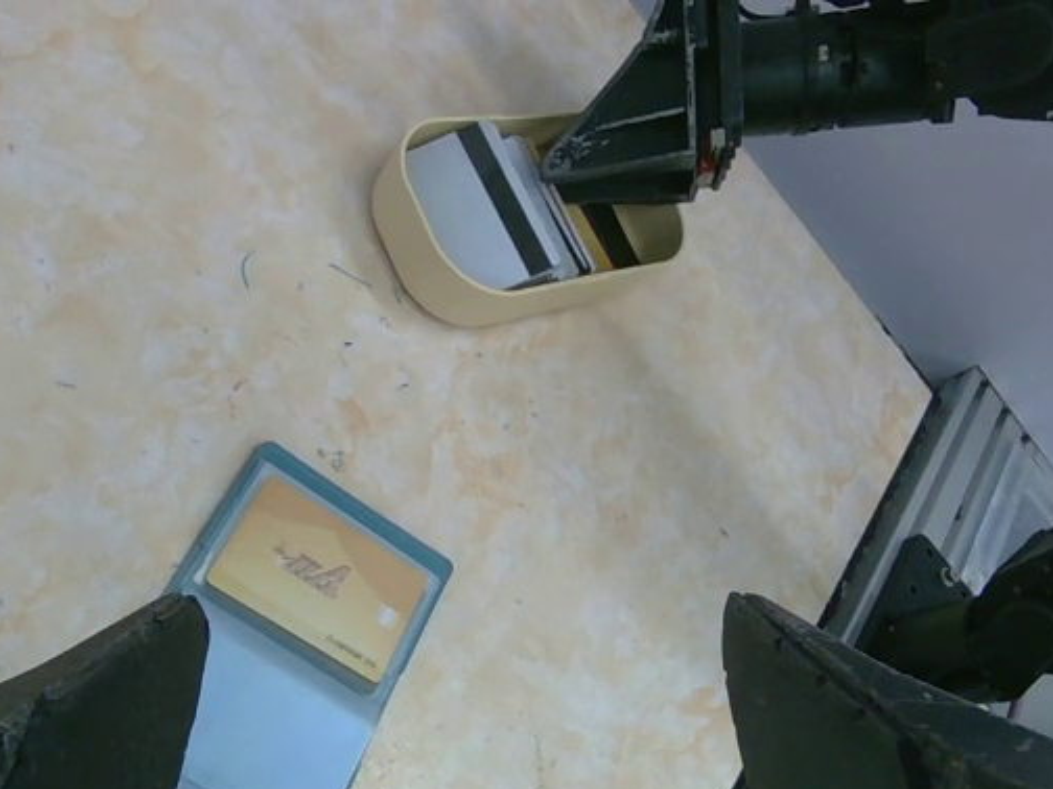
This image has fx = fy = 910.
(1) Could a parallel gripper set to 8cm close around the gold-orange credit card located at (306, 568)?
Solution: Yes
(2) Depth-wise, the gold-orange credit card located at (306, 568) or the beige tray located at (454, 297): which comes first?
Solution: The gold-orange credit card
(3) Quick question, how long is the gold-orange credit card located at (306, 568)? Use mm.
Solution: 86mm
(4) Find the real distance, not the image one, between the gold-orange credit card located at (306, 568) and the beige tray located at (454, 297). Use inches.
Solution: 6.2in
